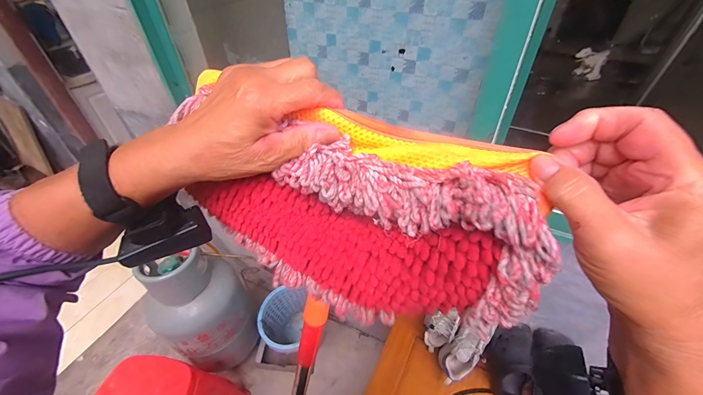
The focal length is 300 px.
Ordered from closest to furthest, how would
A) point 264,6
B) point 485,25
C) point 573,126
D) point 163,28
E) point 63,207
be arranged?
point 573,126
point 63,207
point 485,25
point 163,28
point 264,6

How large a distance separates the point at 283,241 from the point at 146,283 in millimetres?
805

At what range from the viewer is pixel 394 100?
2.185 ft

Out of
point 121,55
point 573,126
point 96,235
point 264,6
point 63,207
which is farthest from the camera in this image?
point 264,6

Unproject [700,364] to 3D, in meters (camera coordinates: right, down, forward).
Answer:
(0.180, 0.086, 0.155)

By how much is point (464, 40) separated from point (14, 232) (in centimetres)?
62.9

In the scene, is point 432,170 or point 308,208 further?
point 308,208

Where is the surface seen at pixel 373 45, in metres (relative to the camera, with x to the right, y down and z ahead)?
(0.046, -0.310, 0.616)

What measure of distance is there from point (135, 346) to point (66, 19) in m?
1.306

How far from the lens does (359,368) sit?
129.0 centimetres

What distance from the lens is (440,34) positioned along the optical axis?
55.1 centimetres

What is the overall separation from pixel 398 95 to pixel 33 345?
640mm

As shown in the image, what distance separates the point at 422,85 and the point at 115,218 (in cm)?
56.6

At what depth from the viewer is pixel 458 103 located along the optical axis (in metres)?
0.610

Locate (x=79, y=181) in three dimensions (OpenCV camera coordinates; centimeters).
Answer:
(-19.4, -1.1, 21.5)

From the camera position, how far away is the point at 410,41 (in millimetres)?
580

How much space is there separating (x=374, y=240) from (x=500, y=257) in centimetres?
8.7

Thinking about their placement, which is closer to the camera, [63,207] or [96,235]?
[63,207]

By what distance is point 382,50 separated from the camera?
613 millimetres

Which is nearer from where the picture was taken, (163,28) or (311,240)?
(311,240)

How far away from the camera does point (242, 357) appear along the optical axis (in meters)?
1.215

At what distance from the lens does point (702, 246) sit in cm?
14.4

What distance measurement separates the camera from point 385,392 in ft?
2.926
